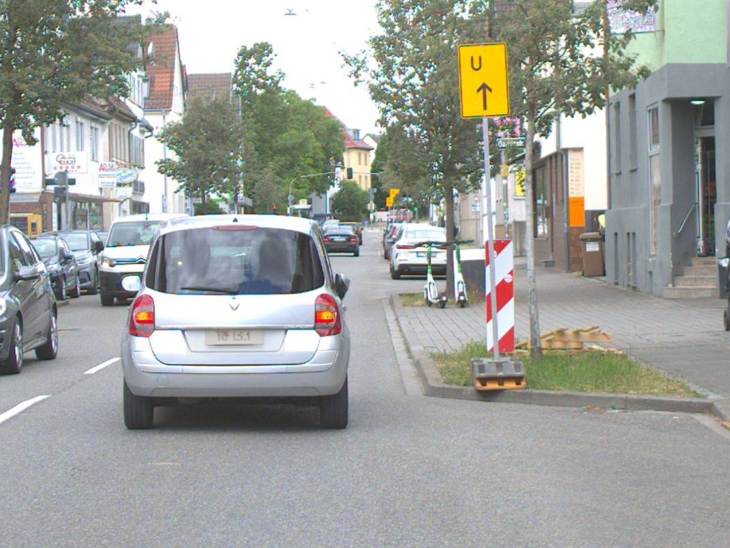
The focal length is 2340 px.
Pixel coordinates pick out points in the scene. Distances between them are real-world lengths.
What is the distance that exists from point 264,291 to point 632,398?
13.8 ft

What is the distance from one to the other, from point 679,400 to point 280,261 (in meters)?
4.15

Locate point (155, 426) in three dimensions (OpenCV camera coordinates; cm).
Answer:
(-149, 108, 1656)

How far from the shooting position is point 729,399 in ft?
60.8

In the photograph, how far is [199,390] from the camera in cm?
1618

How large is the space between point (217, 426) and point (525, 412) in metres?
2.68

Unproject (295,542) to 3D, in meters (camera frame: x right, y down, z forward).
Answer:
(-0.33, 1.25, 10.96)

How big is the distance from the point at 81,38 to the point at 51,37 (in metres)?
0.99

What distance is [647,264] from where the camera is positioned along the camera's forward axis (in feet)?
152

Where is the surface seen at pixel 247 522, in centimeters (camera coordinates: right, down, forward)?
(-60, 126, 1190)

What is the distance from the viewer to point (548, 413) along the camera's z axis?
60.7ft

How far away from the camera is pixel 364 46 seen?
45.1 metres

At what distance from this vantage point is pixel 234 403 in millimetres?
16762

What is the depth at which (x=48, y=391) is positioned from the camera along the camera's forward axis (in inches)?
819

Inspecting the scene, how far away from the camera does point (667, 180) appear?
141 feet

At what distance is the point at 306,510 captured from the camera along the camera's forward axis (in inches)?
480

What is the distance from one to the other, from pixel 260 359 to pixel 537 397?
14.4 feet
